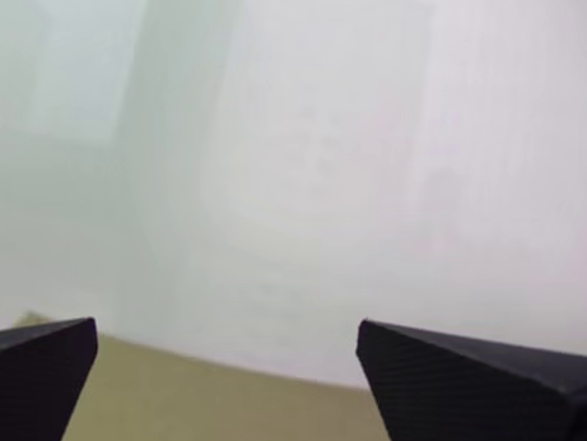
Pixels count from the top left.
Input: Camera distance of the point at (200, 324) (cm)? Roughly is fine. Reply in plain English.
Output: The depth of the point at (200, 324) is 58 cm.
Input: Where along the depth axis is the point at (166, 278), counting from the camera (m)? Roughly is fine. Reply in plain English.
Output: Looking through the camera, the point at (166, 278) is about 0.56 m away.
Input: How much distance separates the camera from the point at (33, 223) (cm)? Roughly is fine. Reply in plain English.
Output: The distance between the lens and the point at (33, 223) is 53 cm.
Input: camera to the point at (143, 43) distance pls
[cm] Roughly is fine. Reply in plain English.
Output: From the viewpoint of this photo, the point at (143, 43) is 53 cm away.
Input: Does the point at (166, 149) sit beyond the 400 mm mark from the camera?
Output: Yes
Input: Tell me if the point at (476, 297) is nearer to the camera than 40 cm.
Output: No
